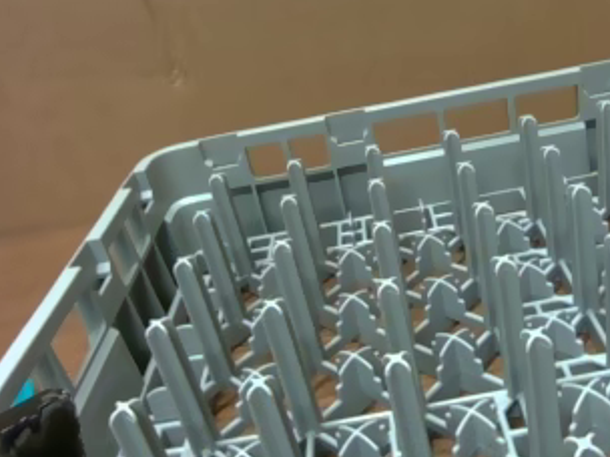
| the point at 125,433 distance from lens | 0.243 m |
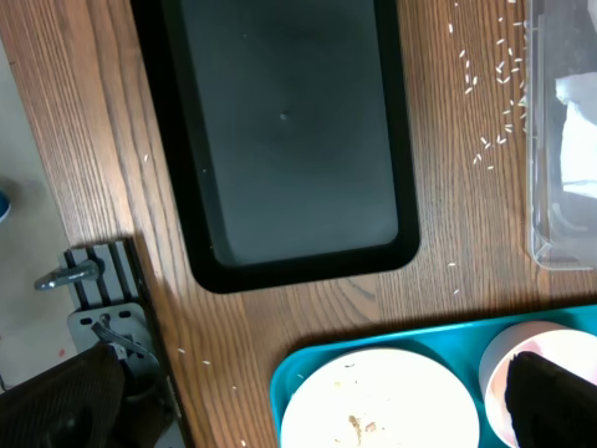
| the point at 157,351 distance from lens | 0.370 m |
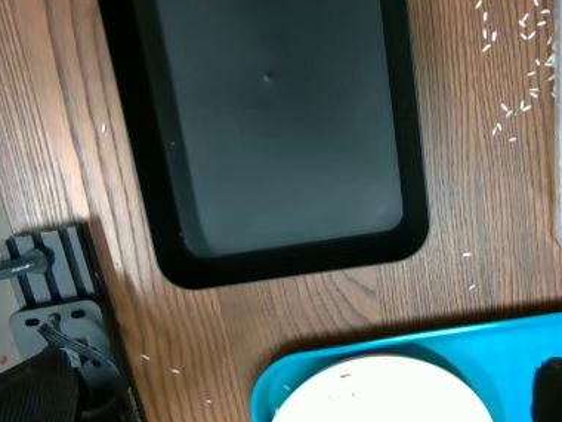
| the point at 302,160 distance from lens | 0.351 m |
